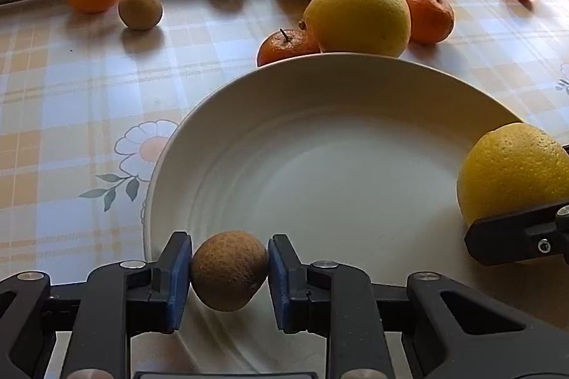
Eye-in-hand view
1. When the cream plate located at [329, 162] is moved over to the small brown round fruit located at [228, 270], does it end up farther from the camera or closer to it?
closer
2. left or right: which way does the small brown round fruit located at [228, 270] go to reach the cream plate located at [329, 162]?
right
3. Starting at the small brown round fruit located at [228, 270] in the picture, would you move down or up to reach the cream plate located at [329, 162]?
up
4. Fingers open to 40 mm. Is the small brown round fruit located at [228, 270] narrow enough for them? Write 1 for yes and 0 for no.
1
